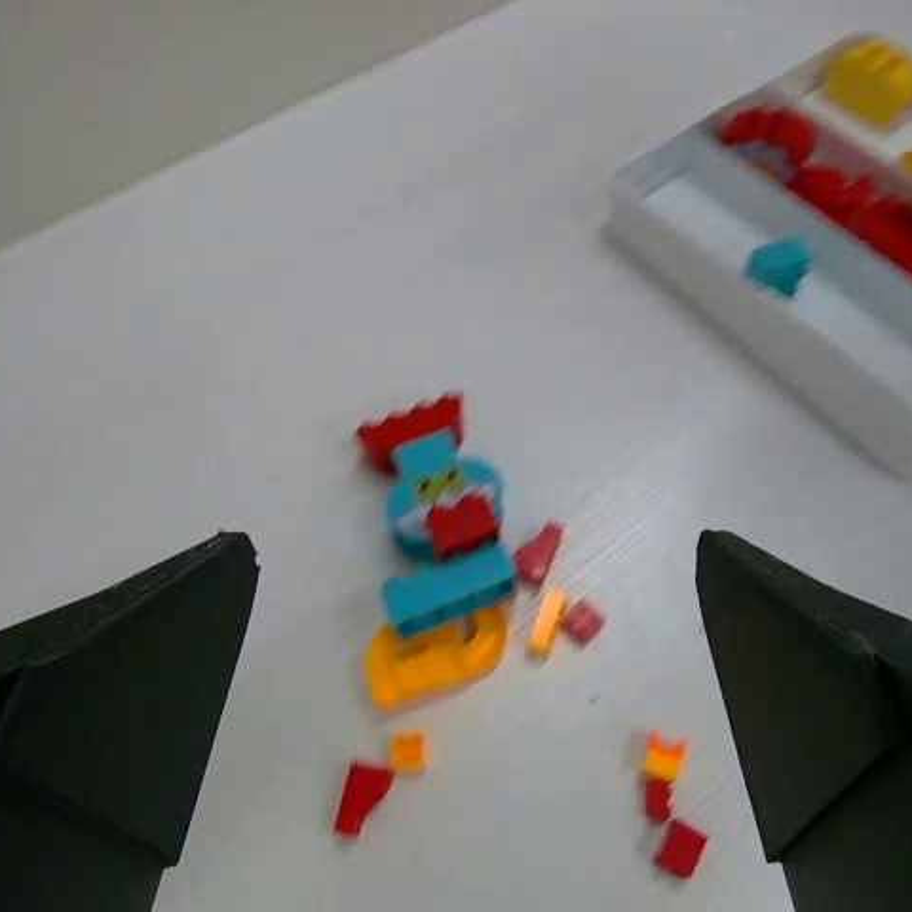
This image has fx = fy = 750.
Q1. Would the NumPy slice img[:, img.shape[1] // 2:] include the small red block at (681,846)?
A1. Yes.

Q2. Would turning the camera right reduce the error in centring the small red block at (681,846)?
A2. Yes.

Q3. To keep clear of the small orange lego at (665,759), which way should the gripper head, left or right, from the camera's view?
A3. Left.

